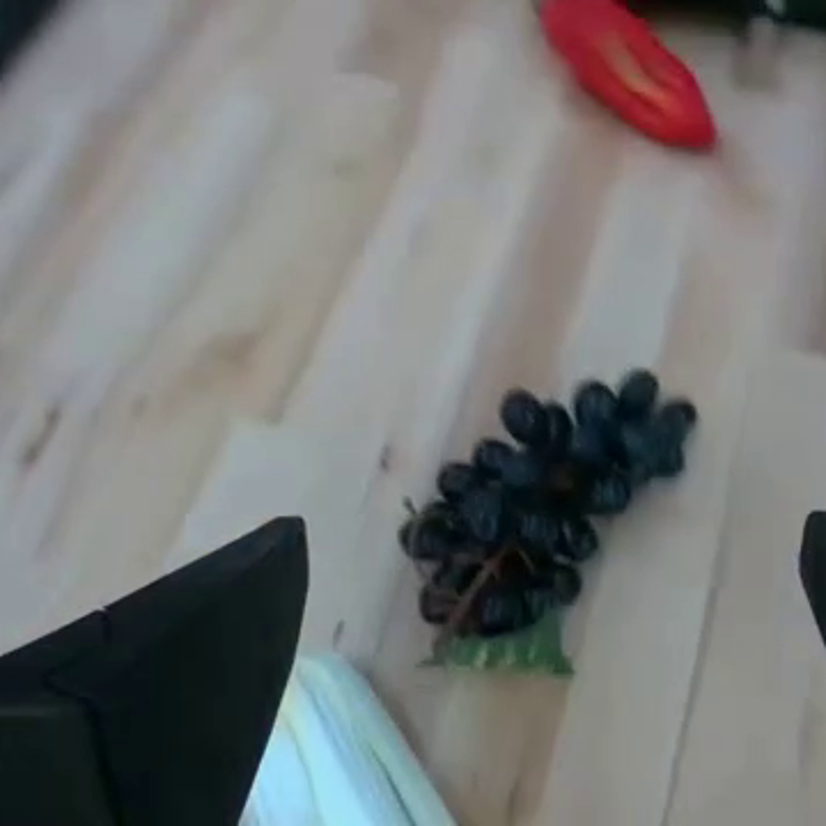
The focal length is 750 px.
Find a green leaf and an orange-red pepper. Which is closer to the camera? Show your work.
Green leaf: at (521, 652), depth ≈ 25.4 cm
Orange-red pepper: at (629, 69), depth ≈ 38.7 cm
Depths: 25.4 < 38.7
Answer: green leaf
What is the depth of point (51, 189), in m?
0.40
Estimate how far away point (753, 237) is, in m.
0.37
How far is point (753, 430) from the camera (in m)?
0.33
